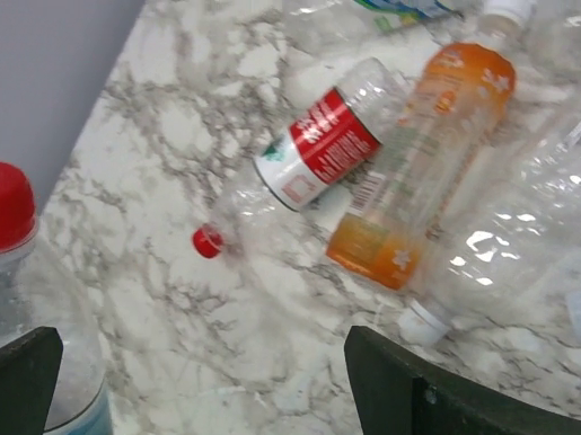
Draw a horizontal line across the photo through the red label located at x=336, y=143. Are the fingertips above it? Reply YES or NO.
NO.
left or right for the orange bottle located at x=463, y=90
Right.
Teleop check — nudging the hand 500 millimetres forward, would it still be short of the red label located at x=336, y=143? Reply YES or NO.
NO.
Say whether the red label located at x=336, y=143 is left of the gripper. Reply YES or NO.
NO.
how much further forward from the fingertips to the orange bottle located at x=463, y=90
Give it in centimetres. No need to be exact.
Roughly 22 centimetres.
